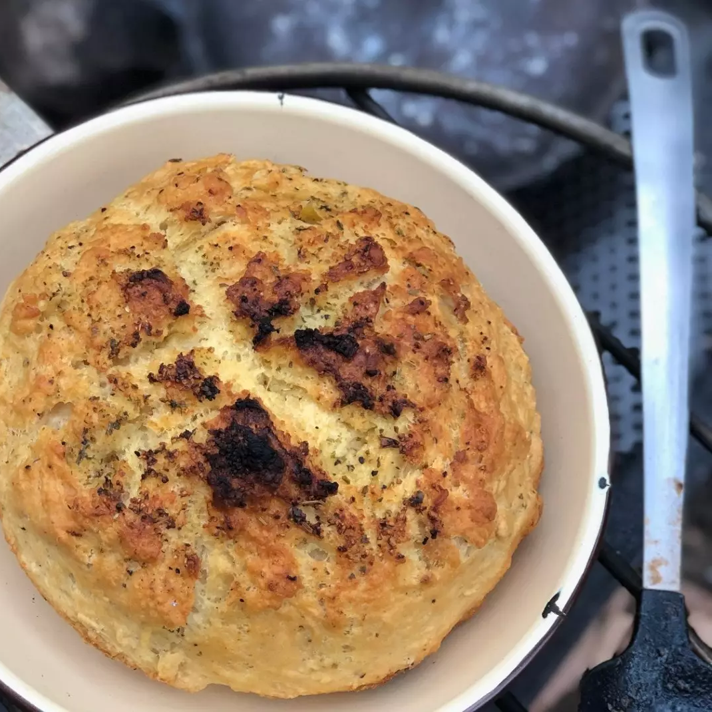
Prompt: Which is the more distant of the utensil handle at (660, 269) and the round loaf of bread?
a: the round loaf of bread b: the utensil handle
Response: b

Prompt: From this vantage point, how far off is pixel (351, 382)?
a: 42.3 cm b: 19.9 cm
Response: a

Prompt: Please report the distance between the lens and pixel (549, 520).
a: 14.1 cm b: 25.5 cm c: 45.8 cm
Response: c

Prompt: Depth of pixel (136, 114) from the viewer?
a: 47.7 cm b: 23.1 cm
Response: a

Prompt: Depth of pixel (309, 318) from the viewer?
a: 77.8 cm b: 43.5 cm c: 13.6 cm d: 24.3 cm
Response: b

